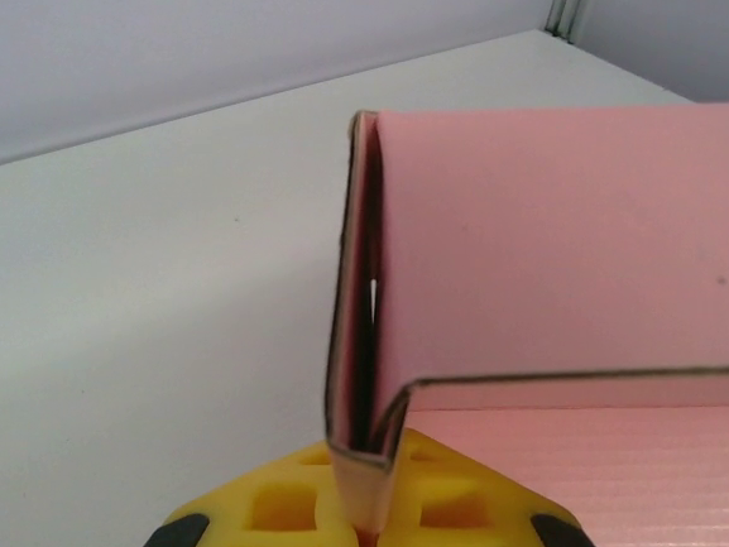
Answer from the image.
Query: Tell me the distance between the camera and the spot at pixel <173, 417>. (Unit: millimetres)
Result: 269mm
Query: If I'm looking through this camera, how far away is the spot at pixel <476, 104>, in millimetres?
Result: 528mm
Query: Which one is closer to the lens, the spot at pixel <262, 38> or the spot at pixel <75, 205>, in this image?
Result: the spot at pixel <75, 205>
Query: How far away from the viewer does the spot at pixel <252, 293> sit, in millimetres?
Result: 333mm
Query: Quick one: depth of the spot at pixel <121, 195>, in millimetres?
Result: 399mm
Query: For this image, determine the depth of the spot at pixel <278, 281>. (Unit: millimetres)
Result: 341mm
